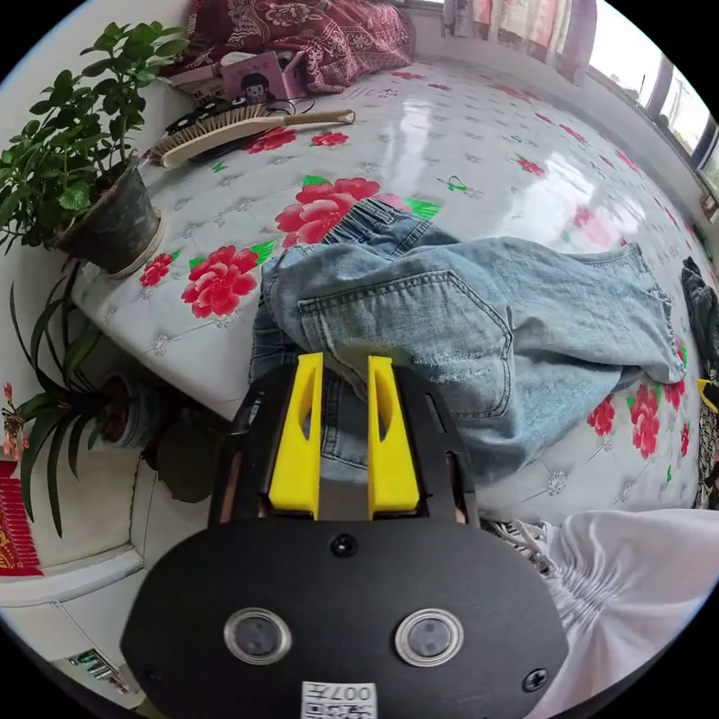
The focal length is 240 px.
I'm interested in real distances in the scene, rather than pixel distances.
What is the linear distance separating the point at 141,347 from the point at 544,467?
1.886 ft

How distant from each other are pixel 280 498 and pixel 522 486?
28.4 cm

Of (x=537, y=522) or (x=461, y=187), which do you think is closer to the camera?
(x=537, y=522)

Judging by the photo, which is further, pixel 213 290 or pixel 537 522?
pixel 213 290

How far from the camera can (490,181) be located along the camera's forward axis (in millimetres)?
345

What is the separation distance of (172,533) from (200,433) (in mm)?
907

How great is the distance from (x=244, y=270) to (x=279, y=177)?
21.5 centimetres

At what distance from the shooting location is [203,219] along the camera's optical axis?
0.340 meters

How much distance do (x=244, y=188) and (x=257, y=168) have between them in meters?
0.067

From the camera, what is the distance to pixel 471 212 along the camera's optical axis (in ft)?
1.054

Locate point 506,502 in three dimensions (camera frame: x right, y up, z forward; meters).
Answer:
(0.170, -0.163, 0.220)

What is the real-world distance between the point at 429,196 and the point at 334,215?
0.519 ft

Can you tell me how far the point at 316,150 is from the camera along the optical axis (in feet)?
1.227

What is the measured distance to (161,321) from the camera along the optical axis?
11.21 inches

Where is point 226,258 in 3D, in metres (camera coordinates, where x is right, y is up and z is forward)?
(-0.198, 0.151, 0.312)

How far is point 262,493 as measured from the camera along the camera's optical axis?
61 millimetres

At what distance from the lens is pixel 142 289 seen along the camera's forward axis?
303mm

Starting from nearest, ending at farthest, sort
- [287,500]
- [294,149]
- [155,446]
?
[287,500], [294,149], [155,446]

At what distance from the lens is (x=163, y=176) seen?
0.409m

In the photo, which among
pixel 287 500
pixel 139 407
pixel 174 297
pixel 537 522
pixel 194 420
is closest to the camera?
pixel 287 500

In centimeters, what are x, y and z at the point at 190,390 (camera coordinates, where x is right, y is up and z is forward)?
(-22.3, -4.1, 27.2)

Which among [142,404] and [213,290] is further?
[142,404]

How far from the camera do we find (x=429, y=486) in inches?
2.58
